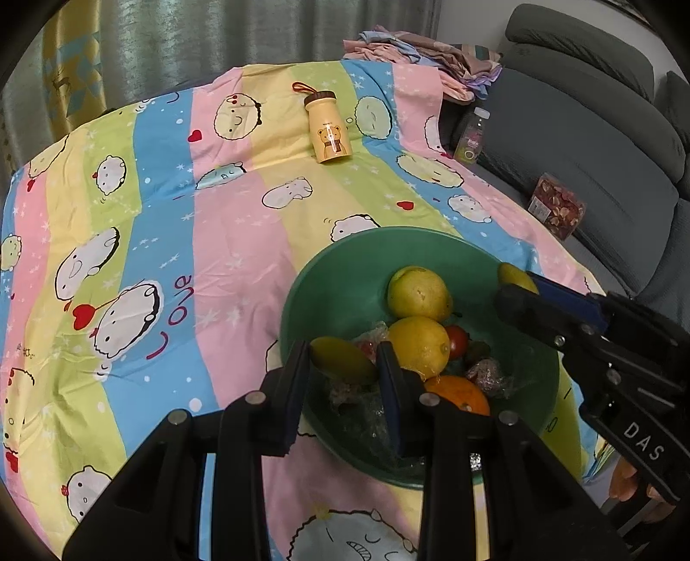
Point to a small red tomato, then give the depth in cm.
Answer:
[456,340], 21.5 cm

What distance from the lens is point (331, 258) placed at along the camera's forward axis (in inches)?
8.03

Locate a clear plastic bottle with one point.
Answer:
(469, 138)

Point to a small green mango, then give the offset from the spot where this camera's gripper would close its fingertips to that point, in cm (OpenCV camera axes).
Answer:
(342, 360), offset (-0.1, -0.1, -1.9)

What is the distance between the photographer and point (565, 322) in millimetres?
79

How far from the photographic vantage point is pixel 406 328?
0.628 feet

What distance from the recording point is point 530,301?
0.308ft

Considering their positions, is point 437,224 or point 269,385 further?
point 437,224

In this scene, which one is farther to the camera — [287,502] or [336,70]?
[336,70]

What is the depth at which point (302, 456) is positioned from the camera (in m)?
0.152

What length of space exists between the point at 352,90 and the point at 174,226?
1.482 ft

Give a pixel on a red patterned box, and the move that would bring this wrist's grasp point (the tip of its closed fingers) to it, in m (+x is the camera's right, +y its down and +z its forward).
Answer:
(556,212), offset (0.446, -0.183, 0.285)

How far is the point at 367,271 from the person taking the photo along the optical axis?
0.236 metres

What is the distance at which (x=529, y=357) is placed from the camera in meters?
0.177

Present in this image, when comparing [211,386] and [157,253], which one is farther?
[157,253]

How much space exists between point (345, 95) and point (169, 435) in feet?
1.981

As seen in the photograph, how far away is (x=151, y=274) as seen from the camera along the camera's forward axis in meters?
0.259

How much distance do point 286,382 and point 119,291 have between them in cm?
30.6

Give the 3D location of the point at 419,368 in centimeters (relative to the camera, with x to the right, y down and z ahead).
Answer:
(5.2, 6.2, 17.6)

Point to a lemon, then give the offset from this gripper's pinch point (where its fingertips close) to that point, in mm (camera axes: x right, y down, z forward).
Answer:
(419, 345), offset (52, 10, 49)

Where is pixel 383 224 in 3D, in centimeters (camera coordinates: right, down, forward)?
(5.0, -7.6, 34.5)

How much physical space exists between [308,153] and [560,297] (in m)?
0.506

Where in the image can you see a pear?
(418,294)
